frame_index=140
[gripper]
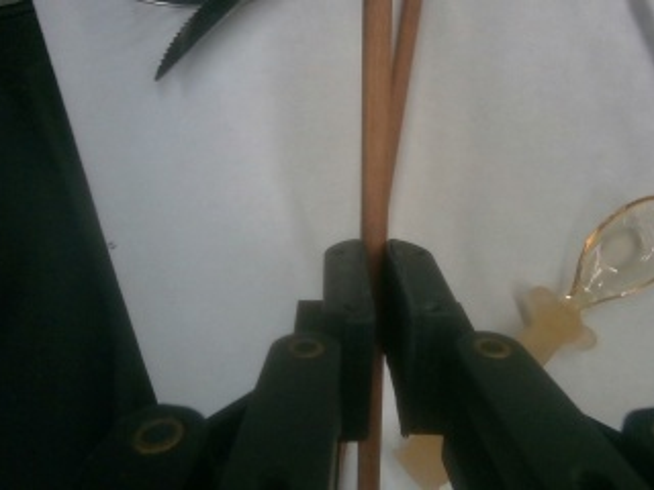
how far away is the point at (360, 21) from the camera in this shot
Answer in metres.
0.172
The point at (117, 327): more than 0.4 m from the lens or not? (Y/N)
N.
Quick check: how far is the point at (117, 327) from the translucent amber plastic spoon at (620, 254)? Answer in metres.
0.210
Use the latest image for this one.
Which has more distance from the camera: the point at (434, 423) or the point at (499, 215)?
point at (499, 215)
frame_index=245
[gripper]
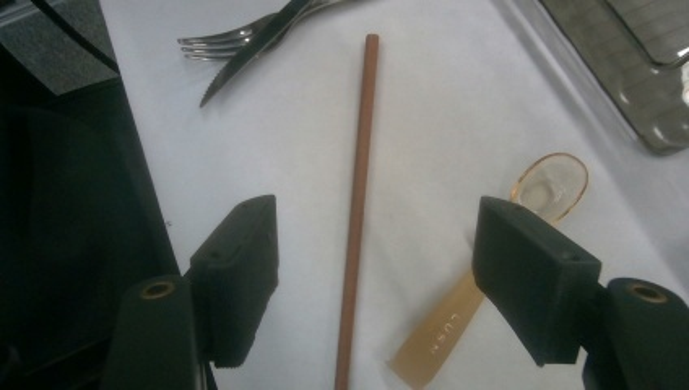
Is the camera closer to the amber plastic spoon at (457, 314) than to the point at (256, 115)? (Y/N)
Y.
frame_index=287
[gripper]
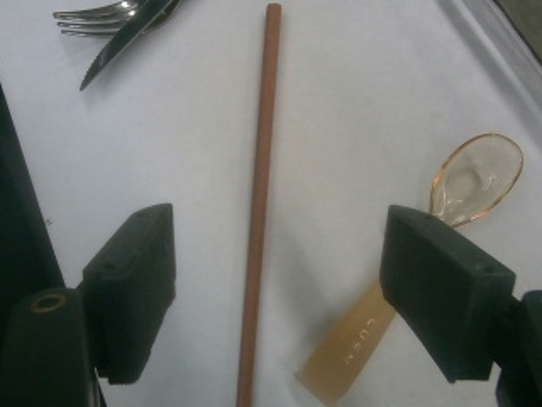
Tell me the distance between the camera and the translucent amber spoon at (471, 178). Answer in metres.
0.171
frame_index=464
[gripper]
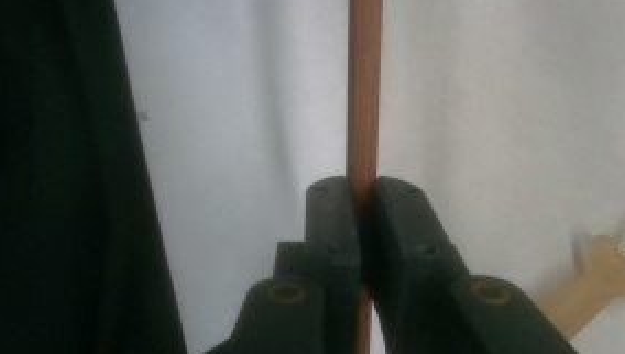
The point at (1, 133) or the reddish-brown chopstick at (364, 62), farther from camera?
point at (1, 133)
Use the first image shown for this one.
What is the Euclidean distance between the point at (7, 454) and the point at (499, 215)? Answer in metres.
0.226
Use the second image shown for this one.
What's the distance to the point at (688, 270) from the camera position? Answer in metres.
0.166
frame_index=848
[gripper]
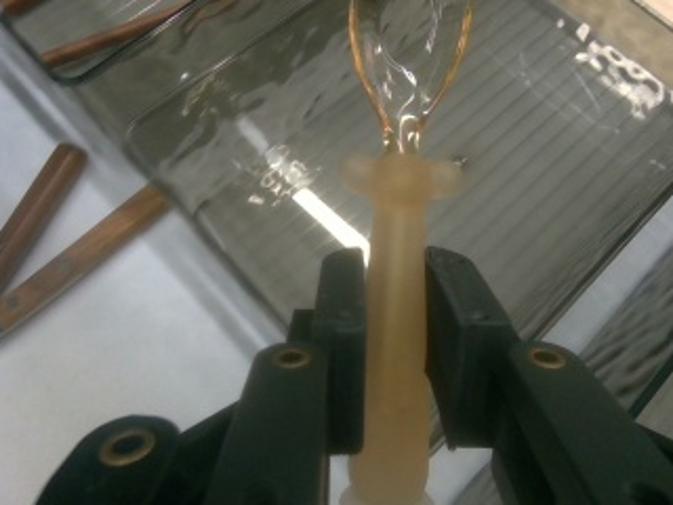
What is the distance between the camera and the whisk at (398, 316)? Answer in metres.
0.079
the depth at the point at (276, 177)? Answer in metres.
0.246
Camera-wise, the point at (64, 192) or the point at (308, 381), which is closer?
point at (308, 381)
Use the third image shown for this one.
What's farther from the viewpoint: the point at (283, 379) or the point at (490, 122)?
point at (490, 122)
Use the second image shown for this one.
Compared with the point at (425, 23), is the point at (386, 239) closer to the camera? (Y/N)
Y.
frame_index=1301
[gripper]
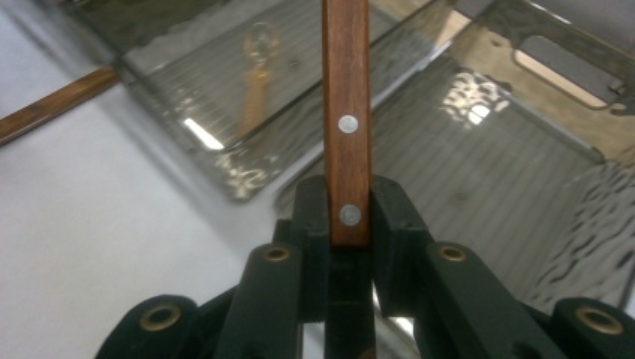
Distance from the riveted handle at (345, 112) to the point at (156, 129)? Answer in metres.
0.215
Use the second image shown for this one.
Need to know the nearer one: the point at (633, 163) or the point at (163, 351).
point at (163, 351)
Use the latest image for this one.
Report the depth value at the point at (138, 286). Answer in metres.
0.205
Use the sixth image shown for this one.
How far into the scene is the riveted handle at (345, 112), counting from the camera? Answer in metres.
0.093
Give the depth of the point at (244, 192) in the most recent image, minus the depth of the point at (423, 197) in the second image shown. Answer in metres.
0.042
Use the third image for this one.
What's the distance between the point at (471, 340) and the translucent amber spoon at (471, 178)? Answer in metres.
0.118
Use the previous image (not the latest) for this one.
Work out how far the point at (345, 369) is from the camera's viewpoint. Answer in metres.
0.071
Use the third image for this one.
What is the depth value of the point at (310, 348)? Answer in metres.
0.154
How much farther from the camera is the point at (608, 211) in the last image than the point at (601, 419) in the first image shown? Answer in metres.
0.057
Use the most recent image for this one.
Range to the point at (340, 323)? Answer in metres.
0.084
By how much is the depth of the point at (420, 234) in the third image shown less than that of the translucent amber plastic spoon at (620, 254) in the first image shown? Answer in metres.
0.075
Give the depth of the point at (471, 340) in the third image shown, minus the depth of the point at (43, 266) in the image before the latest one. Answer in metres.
-0.162
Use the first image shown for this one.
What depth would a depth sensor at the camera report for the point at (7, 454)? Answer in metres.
0.190
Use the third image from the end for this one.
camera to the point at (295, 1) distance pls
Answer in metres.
0.158
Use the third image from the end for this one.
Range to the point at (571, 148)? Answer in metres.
0.165
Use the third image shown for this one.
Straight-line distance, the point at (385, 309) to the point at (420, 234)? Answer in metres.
0.068
